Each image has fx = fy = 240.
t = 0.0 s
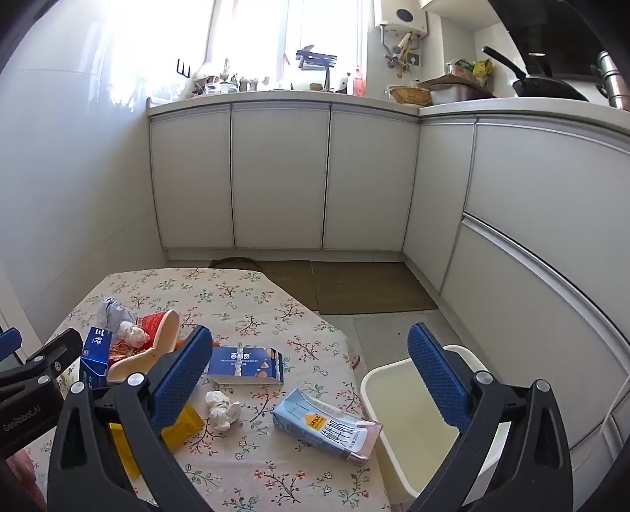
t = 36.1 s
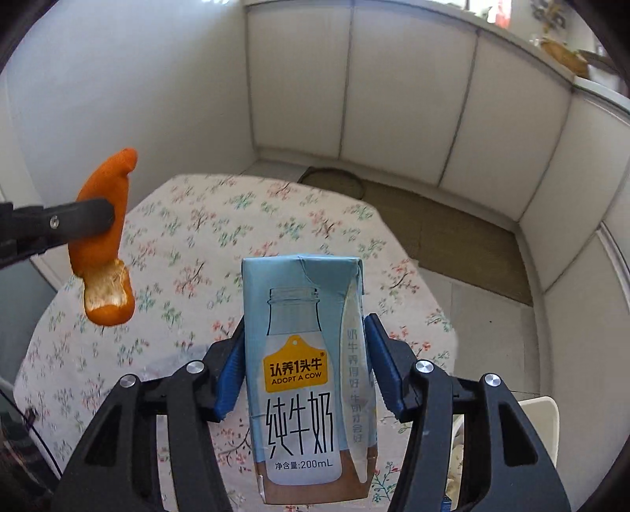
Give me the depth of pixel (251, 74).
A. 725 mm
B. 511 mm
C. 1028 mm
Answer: A
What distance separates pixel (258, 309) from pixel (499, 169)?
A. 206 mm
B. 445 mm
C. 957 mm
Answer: C
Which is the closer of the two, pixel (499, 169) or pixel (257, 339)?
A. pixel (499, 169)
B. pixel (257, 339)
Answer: B
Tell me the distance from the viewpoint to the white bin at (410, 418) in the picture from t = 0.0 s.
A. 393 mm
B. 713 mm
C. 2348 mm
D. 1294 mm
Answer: A
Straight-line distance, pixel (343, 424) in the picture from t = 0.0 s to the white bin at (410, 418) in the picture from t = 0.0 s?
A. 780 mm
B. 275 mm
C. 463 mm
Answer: B
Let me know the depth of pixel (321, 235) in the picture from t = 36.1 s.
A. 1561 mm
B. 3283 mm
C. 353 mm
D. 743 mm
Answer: C
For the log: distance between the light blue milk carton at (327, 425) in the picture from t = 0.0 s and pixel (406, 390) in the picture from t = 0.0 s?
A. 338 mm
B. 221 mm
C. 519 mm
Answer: B
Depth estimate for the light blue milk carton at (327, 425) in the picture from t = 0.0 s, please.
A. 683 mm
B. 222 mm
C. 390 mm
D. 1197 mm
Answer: B
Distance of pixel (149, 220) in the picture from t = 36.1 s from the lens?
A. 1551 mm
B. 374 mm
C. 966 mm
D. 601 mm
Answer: B
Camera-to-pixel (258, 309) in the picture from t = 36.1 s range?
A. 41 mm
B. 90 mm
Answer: B
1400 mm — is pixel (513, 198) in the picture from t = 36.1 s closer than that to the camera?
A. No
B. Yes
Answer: B
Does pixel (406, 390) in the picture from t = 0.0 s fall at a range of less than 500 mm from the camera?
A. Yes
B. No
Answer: A
